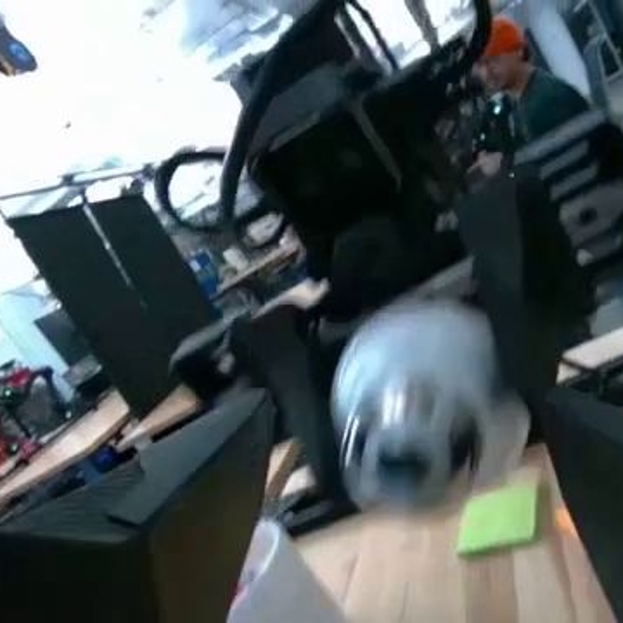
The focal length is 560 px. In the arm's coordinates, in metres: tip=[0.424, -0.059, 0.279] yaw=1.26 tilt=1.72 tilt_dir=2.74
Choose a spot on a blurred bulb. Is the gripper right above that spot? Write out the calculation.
Blurred bulb: pixel (411, 407)
Where the gripper would land: (419, 418)
Gap right in the image ≈ -0.001 m
Gap up in the image ≈ 0.005 m
Image right, in the arm's axes = (cos(yaw), sin(yaw)) = (cos(1.26), sin(1.26)) = (0.306, 0.952)
Image up, in the arm's axes = (-sin(yaw), cos(yaw)) = (-0.952, 0.306)
Move = gap right × image right + gap up × image up = -0.001 × (0.306, 0.952) + 0.005 × (-0.952, 0.306) = (-0.005, 0.001) m
New position = tip + move = (0.424, -0.059) + (-0.005, 0.001) = (0.419, -0.058) m
Length of the move = √((-0.005)² + 0.001²) = 0.005 m
Lined up (within 0.02 m)? 0.005 < 0.02, so yes
